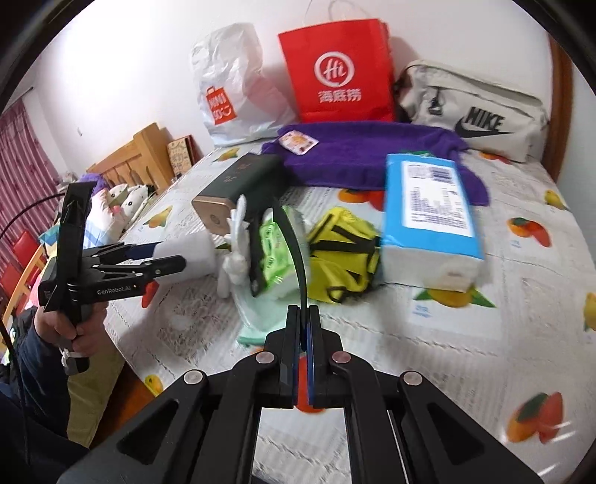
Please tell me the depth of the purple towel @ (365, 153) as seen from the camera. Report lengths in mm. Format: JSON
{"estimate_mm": 381}
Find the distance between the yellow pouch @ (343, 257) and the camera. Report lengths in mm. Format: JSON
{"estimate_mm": 223}
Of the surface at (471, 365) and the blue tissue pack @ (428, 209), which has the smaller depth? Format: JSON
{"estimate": "surface at (471, 365)"}
